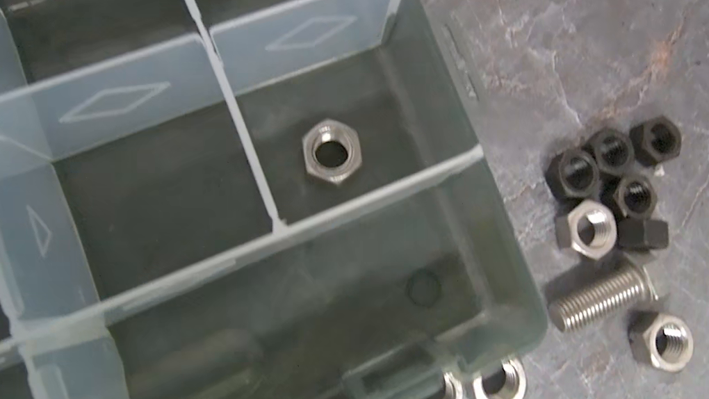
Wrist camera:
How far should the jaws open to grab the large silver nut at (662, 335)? 2.9 cm
